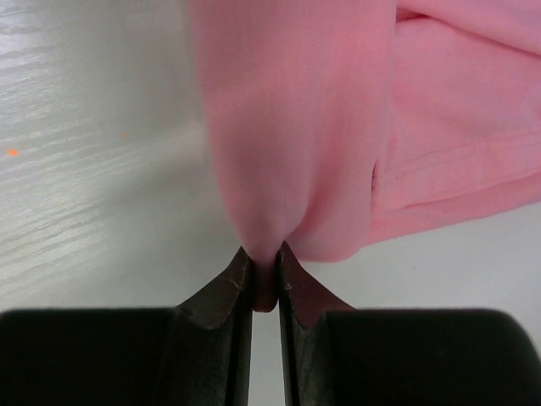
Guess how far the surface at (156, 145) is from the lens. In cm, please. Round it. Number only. 13
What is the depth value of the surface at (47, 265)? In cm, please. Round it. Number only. 13
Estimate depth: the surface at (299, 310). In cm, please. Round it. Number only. 8
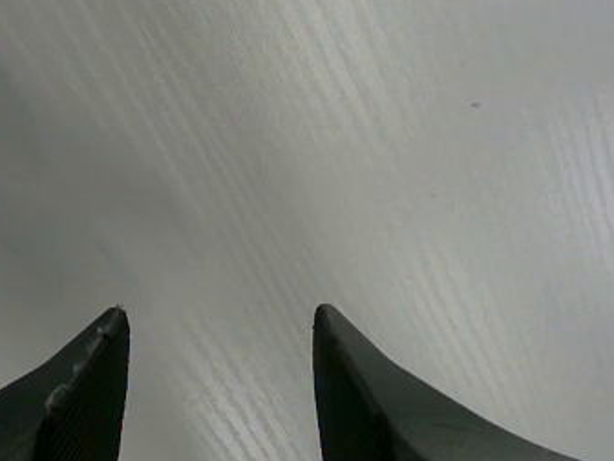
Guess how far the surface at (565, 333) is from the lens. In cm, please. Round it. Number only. 25
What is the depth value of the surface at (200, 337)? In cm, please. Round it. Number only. 19
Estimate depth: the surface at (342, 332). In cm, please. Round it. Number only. 13
